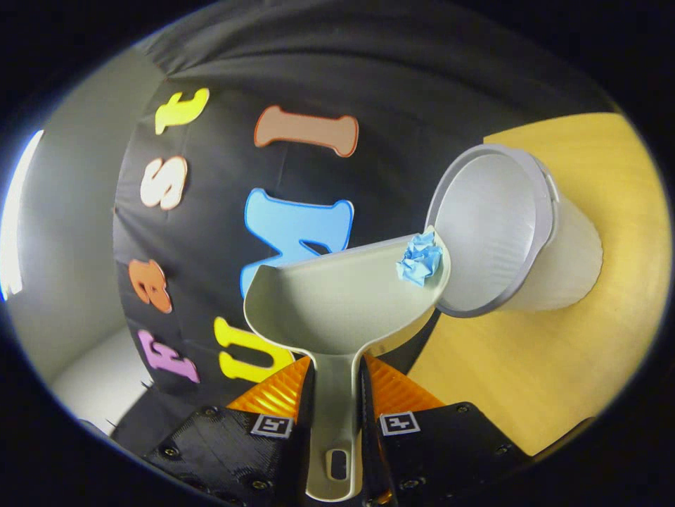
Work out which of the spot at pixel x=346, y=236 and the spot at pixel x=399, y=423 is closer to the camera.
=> the spot at pixel x=399, y=423
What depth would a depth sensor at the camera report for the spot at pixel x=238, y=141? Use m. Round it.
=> 0.52 m
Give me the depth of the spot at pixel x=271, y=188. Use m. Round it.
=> 0.56 m
